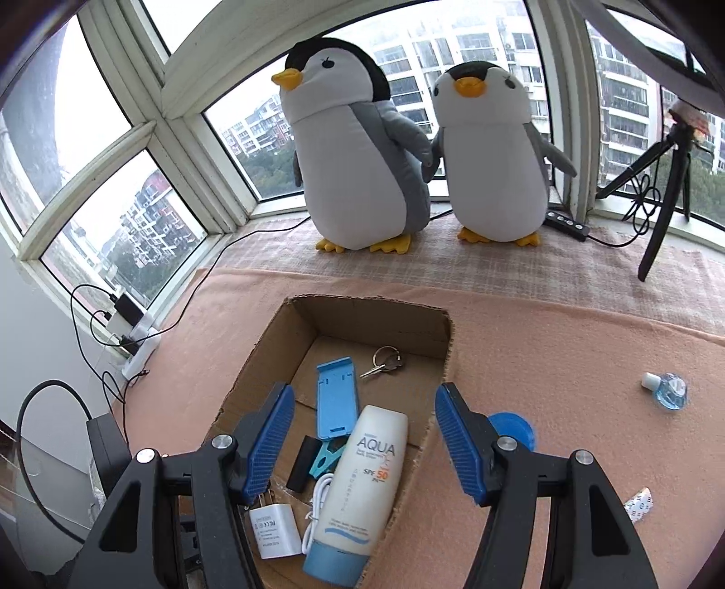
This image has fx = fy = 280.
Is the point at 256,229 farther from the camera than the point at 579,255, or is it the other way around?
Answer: The point at 256,229 is more distant.
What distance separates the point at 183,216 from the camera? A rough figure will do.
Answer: Maybe 22 in.
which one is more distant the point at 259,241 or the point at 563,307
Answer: The point at 259,241 is farther.
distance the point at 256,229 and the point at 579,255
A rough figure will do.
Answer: Close to 24 in.
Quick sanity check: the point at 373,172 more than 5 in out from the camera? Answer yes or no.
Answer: Yes
